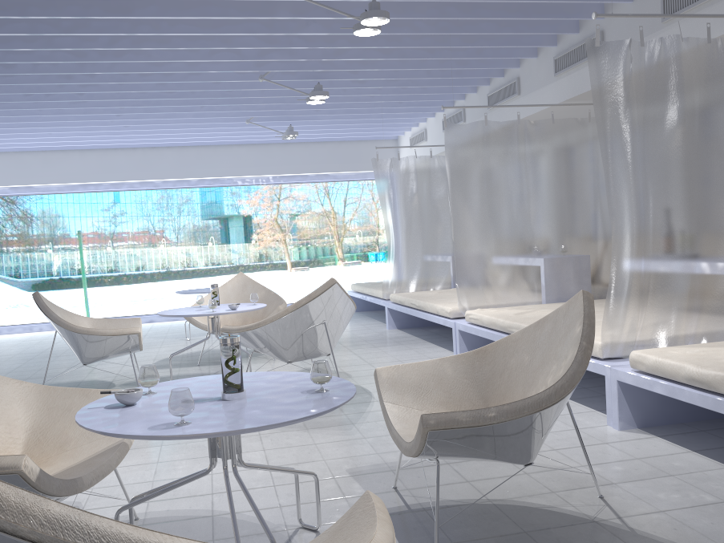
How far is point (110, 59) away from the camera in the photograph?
541cm

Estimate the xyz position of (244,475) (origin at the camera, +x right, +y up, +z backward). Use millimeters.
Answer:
(-511, -883, -3059)

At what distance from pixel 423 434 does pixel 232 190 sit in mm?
10256

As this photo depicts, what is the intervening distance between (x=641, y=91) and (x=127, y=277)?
9.66 m

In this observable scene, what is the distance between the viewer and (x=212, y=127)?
8.65 meters

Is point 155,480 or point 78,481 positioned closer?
point 78,481

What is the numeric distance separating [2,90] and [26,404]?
4569mm

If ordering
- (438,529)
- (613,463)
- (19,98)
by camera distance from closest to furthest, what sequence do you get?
(438,529), (613,463), (19,98)

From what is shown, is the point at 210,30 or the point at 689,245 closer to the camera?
the point at 689,245

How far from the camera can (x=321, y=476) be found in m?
2.99

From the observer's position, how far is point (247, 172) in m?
10.2

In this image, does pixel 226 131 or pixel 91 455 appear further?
pixel 226 131

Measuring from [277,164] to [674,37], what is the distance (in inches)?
289

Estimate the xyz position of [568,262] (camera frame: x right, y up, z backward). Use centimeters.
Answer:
(167, 7, -579)

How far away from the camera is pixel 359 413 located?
4045mm

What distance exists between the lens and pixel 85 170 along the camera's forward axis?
31.8 ft

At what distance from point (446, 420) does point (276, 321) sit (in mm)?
2550

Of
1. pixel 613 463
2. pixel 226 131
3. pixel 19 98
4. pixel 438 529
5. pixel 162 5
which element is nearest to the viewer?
pixel 438 529

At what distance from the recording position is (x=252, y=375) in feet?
8.12

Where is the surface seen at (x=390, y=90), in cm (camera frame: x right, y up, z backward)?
(29, 185, -732)

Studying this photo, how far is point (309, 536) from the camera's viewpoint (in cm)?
238

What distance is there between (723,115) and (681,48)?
402 millimetres

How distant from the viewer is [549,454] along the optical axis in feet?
10.2
